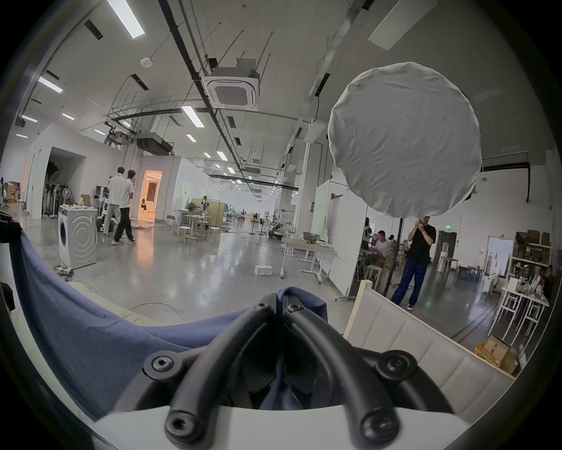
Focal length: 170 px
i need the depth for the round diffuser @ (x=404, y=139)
55.9 cm.
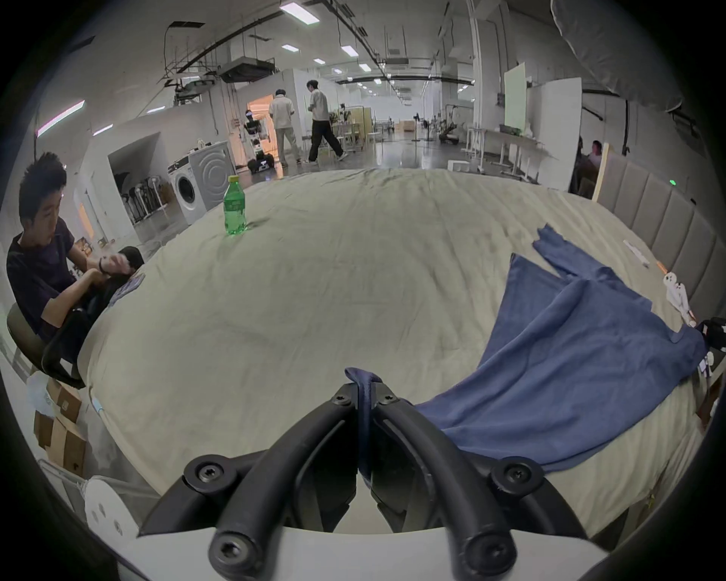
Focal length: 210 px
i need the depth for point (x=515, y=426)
13.6 cm.
